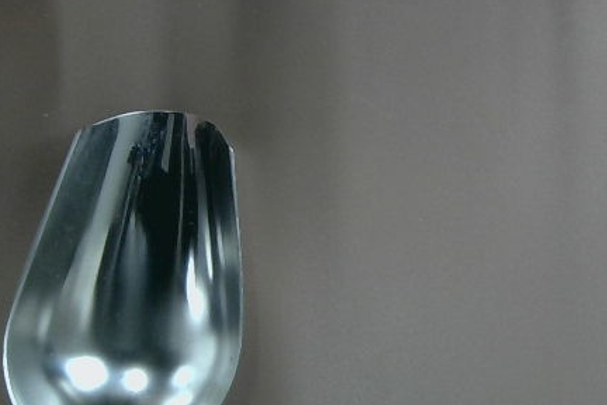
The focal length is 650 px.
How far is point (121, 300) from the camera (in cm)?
27.4
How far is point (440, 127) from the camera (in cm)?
31.3
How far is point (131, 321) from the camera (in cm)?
27.4
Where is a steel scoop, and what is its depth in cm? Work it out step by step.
Position in the image: (122, 343)
Endpoints: (20, 284), (240, 284)
Span in pixels = 240 - 20 = 220 px
Physical span: about 9.0 cm
Depth = focal length * physical span / span in pixels = 650 * 9.0 / 220 = 26.6 cm
